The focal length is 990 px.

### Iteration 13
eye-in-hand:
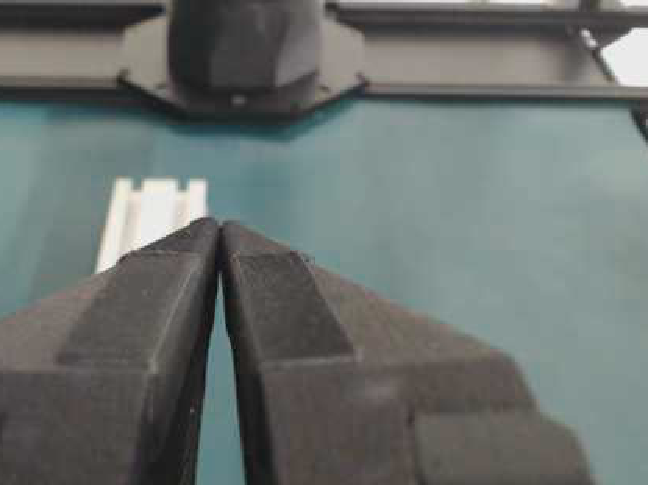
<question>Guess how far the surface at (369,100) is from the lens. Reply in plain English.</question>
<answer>Somewhere near 86.2 centimeters.</answer>

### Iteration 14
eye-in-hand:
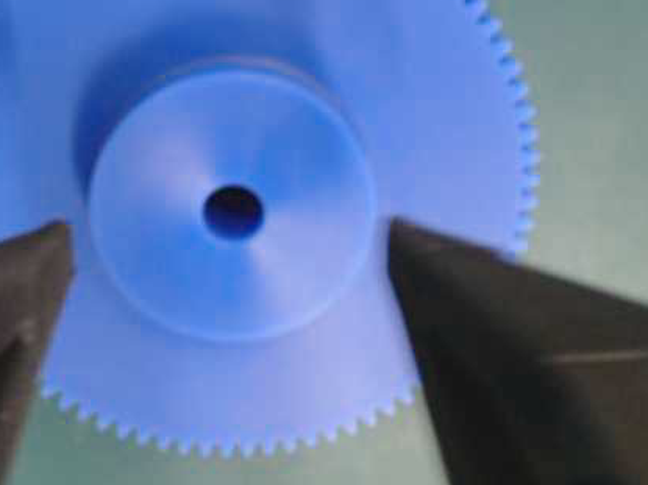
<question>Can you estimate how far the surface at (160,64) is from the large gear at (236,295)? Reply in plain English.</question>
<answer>That's roughly 4.9 centimeters.</answer>
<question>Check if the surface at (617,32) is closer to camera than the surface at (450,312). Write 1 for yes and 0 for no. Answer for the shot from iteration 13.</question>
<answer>0</answer>
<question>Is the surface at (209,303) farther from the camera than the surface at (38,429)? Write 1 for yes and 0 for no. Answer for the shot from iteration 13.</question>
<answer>1</answer>

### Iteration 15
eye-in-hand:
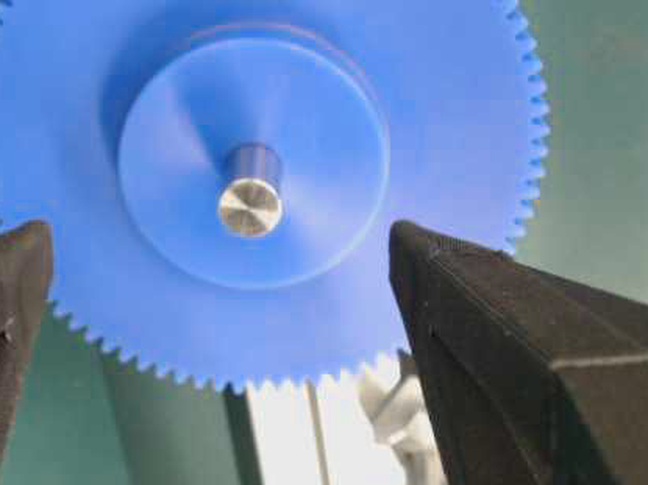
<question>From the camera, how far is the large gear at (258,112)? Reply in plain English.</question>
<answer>16.3 centimeters, roughly.</answer>
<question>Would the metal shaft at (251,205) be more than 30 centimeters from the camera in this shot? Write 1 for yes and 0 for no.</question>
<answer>0</answer>
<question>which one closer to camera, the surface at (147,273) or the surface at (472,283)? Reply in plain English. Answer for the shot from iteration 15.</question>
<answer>Looks like the surface at (472,283).</answer>
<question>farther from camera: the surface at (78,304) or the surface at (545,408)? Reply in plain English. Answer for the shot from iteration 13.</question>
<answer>That would be the surface at (545,408).</answer>
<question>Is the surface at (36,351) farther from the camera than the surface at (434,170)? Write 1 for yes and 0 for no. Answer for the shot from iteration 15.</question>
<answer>1</answer>
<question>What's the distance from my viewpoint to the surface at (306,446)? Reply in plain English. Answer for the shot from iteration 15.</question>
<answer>Somewhere near 28.7 centimeters.</answer>
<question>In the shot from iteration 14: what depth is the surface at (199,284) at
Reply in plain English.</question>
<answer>I'd say 20.3 centimeters.</answer>
